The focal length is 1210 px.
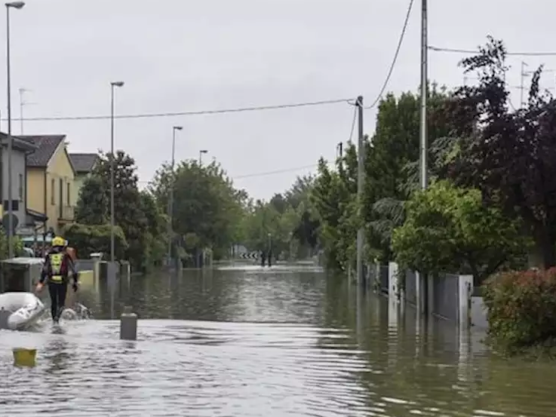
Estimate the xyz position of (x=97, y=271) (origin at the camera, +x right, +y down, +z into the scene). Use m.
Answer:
(-9.20, 3.20, 61.42)

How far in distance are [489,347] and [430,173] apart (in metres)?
15.1

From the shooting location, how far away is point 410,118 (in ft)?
147

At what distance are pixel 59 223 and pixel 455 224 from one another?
53.9 meters

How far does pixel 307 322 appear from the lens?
91.3 feet

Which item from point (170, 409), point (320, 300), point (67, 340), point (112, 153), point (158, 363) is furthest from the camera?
point (112, 153)

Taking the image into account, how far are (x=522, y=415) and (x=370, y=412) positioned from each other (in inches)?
60.4

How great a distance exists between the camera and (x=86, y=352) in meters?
18.1

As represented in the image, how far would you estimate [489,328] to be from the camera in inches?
851

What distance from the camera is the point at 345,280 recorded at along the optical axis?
212 ft

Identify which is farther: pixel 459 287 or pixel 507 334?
pixel 459 287

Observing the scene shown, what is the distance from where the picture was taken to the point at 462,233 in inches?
1122

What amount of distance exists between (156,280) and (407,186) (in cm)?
2439

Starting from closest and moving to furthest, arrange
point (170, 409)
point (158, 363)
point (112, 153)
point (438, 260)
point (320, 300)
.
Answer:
point (170, 409) < point (158, 363) < point (438, 260) < point (320, 300) < point (112, 153)

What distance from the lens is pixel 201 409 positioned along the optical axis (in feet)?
40.7

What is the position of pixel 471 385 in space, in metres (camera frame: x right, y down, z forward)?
(2.40, 2.20, 15.16)

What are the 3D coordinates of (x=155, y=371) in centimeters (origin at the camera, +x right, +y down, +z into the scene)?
(-160, 213, 1576)

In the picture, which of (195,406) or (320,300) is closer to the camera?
(195,406)

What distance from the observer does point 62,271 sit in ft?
79.6

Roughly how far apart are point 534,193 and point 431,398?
973cm

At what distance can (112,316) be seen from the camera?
29889 mm

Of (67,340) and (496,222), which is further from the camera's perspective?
(496,222)

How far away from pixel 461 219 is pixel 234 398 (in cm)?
1451
